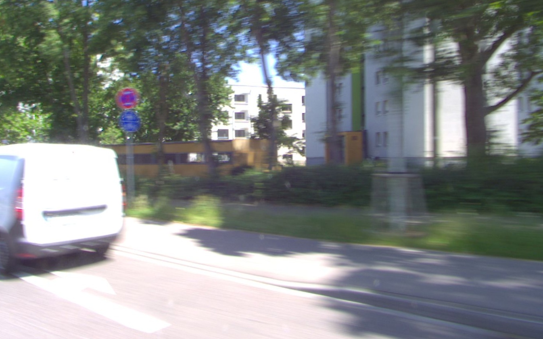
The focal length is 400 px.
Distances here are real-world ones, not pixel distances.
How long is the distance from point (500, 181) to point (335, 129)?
459cm

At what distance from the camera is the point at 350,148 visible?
122 ft

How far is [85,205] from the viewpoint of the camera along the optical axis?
5459 millimetres

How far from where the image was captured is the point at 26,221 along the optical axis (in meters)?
4.87

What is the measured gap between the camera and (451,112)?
3123cm

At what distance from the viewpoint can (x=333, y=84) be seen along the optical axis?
41.4 ft

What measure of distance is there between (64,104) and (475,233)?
19032 millimetres

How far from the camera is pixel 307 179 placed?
11.9m

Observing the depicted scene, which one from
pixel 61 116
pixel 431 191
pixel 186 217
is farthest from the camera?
pixel 61 116

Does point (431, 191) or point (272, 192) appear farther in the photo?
point (272, 192)

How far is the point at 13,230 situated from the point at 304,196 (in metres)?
8.29

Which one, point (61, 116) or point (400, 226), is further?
point (61, 116)

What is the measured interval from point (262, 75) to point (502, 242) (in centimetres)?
865

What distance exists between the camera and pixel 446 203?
34.4 feet

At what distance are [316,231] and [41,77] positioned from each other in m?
17.3

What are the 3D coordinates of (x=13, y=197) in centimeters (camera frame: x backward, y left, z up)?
(-487, 337, -36)

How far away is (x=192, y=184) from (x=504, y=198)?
29.8ft

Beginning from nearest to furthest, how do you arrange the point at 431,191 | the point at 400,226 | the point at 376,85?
1. the point at 400,226
2. the point at 431,191
3. the point at 376,85

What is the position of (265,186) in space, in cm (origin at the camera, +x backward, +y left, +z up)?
(-1255, 22, -50)

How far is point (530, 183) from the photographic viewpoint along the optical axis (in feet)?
32.4

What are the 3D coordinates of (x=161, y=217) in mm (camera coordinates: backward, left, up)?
(-9742, 2767, -1155)

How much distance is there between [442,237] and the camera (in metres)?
6.81
